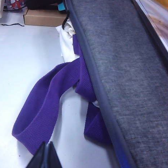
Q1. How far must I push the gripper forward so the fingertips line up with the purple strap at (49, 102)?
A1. Along the tool axis, the purple strap at (49, 102) sits beyond the tool tip by 109 millimeters.

